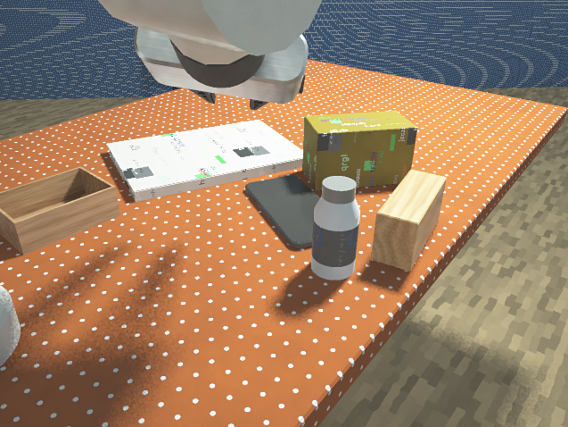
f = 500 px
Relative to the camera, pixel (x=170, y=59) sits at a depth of thirty-five centimetres.
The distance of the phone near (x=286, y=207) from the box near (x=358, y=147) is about twelve centimetres.
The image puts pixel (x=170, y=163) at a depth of sixty-six centimetres.
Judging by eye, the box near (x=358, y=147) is sixty-one centimetres from the camera.
